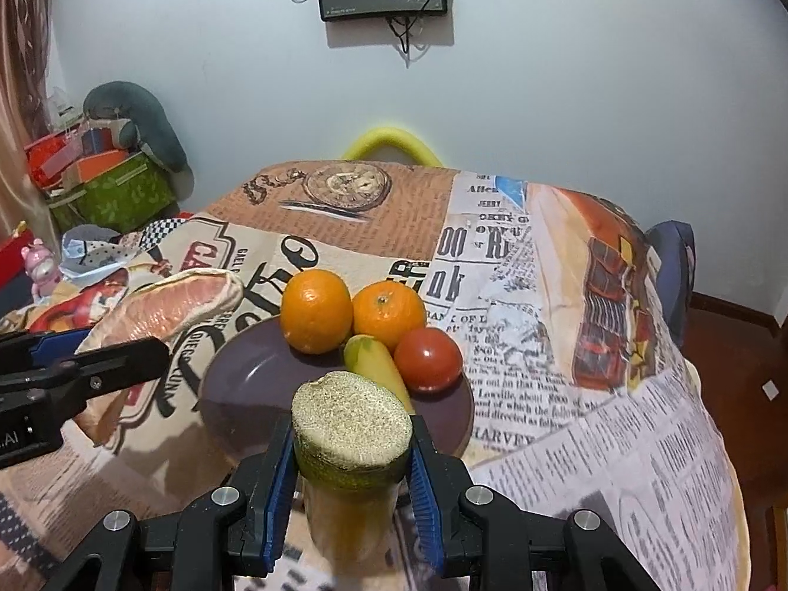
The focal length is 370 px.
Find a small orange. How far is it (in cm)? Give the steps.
Pixel: (316, 297)
Opposite edges: (316, 268), (316, 353)
Size in pixels = 353 - 268 = 85 px
Actual size ≈ 6.6 cm
Depth = focal length · actual size / size in pixels = 370 · 6.6 / 85 = 28.7 cm
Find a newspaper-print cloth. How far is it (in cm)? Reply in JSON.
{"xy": [592, 415], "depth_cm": 22.4}
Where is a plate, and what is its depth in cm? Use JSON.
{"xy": [254, 375], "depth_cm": 27.5}
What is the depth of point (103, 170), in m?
1.088
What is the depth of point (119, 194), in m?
1.171
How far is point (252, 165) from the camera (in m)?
1.316
